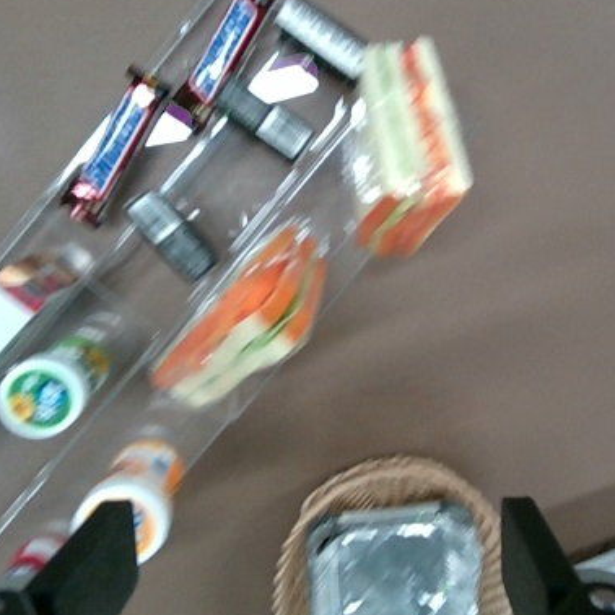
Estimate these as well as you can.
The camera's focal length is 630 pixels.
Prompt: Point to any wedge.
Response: x=243, y=316

